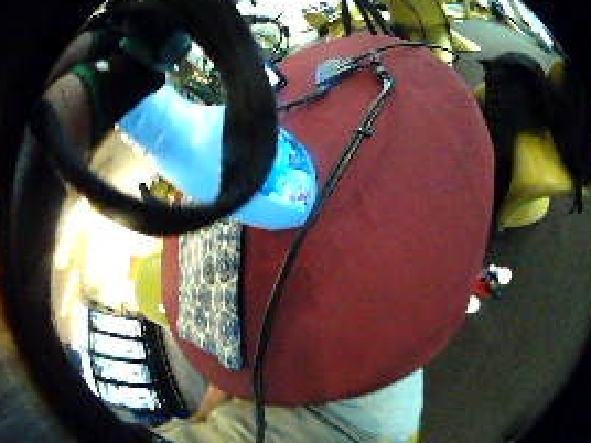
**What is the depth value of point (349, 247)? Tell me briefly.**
Looks like 13.3 cm.

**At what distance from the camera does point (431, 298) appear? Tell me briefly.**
About 8.3 cm from the camera.

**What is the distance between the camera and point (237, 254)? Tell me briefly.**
Somewhere near 19.9 cm.

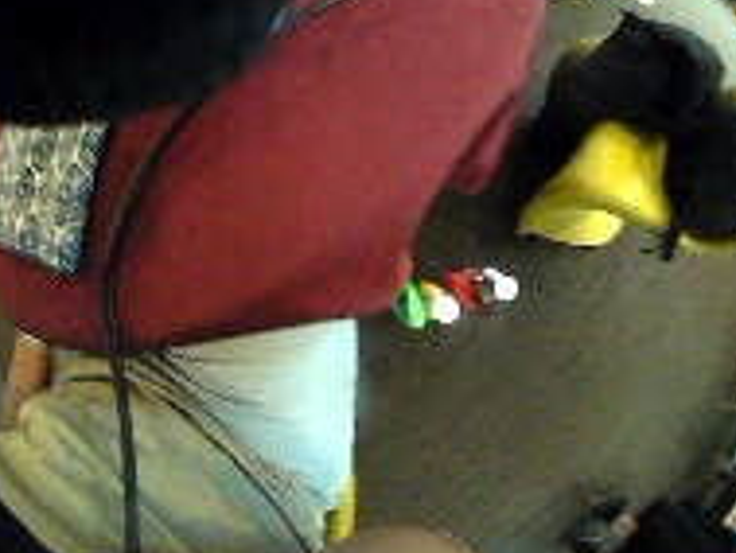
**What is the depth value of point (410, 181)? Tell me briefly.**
Looks like 16.0 cm.

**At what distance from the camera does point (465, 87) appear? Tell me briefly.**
About 15.2 cm from the camera.

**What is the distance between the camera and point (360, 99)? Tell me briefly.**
Somewhere near 15.3 cm.

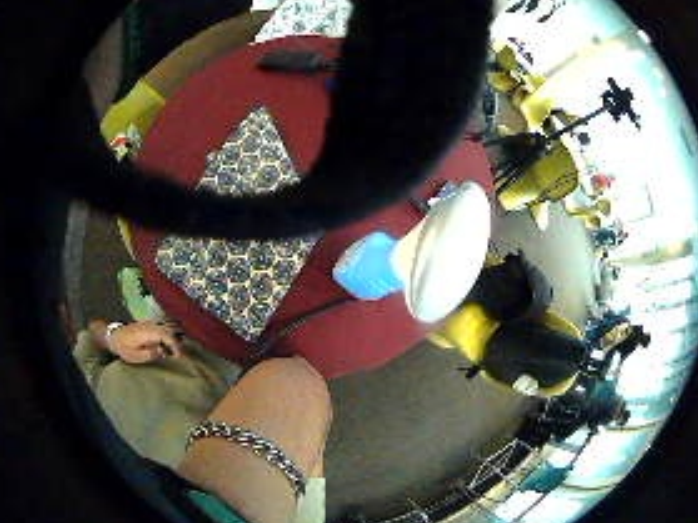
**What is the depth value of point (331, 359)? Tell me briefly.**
Looks like 30.2 cm.

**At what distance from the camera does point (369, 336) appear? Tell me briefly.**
About 31.2 cm from the camera.

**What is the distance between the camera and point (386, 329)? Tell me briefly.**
Somewhere near 31.6 cm.

